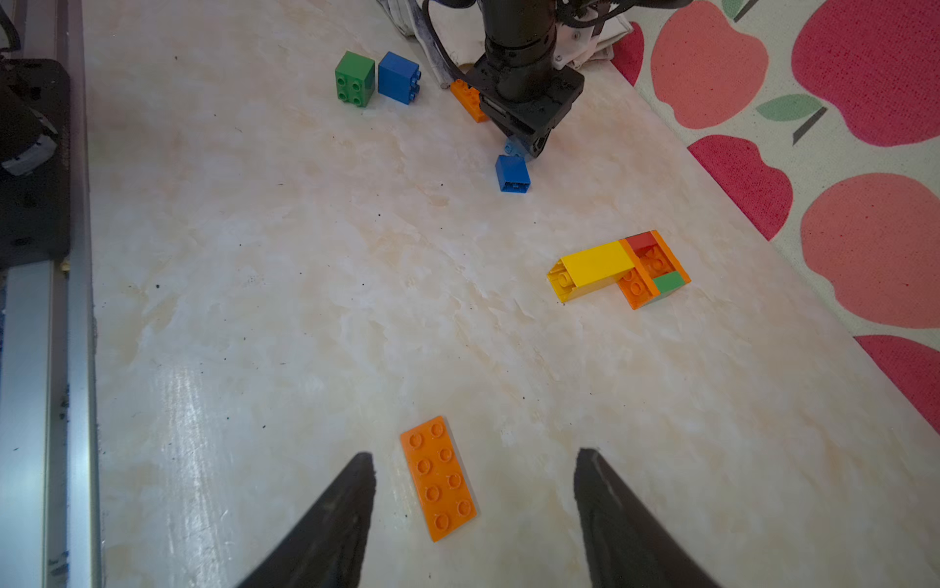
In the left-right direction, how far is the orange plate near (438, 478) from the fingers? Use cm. 2.4 to the left
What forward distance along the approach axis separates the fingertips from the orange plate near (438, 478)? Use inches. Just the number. 3.3
